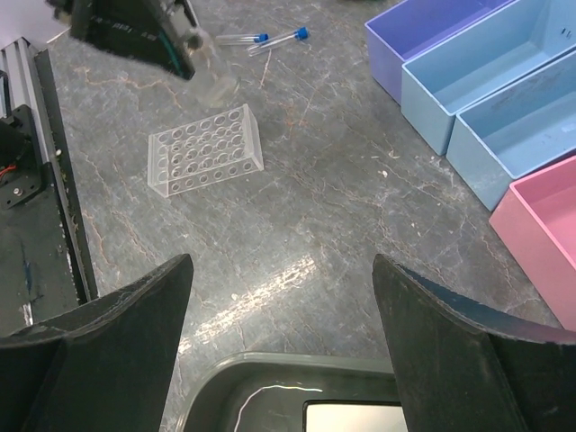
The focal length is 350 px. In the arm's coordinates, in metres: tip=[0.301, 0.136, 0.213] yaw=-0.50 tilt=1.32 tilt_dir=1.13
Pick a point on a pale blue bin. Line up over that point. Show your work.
Pale blue bin: pixel (518, 130)
Spot straight below the gripper: (335, 329)
Gap right in the picture ≈ 0.197 m
Gap up in the picture ≈ 0.179 m
Picture right, in the arm's axes = (cos(yaw), sin(yaw)) = (cos(-0.50), sin(-0.50)) = (0.878, -0.479)
Picture up, in the arm's axes = (-sin(yaw), cos(yaw)) = (0.479, 0.878)
Move = gap right × picture right + gap up × picture up = 0.197 × (0.878, -0.479) + 0.179 × (0.479, 0.878) = (0.259, 0.063) m
Target = tip + move = (0.301, 0.136) + (0.259, 0.063) = (0.560, 0.199) m
Distance to move = √(0.259² + 0.063²) = 0.267 m
Lined up before moving (within 0.02 m)? 0.267 ≥ 0.02, so no
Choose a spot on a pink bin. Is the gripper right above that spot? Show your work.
Pink bin: pixel (533, 220)
Spot straight below the gripper: (335, 329)
Gap right in the picture ≈ 0.155 m
Gap up in the picture ≈ 0.060 m
Picture right, in the arm's axes = (cos(yaw), sin(yaw)) = (cos(-0.50), sin(-0.50)) = (0.878, -0.479)
Picture up, in the arm's axes = (-sin(yaw), cos(yaw)) = (0.479, 0.878)
Move = gap right × picture right + gap up × picture up = 0.155 × (0.878, -0.479) + 0.060 × (0.479, 0.878) = (0.165, -0.022) m
Target = tip + move = (0.301, 0.136) + (0.165, -0.022) = (0.466, 0.114) m
Distance to move = √(0.165² + (-0.022)²) = 0.166 m
Lined up (within 0.02 m)? 0.166 ≥ 0.02, so no
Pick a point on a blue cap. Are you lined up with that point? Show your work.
Blue cap: pixel (301, 33)
Spot straight below the gripper: (335, 329)
Gap right in the picture ≈ -0.017 m
Gap up in the picture ≈ 0.386 m
Picture right, in the arm's axes = (cos(yaw), sin(yaw)) = (cos(-0.50), sin(-0.50)) = (0.878, -0.479)
Picture up, in the arm's axes = (-sin(yaw), cos(yaw)) = (0.479, 0.878)
Move = gap right × picture right + gap up × picture up = -0.017 × (0.878, -0.479) + 0.386 × (0.479, 0.878) = (0.170, 0.347) m
Target = tip + move = (0.301, 0.136) + (0.170, 0.347) = (0.471, 0.483) m
Distance to move = √(0.170² + 0.347²) = 0.386 m
Lined up (within 0.02 m)? 0.386 ≥ 0.02, so no
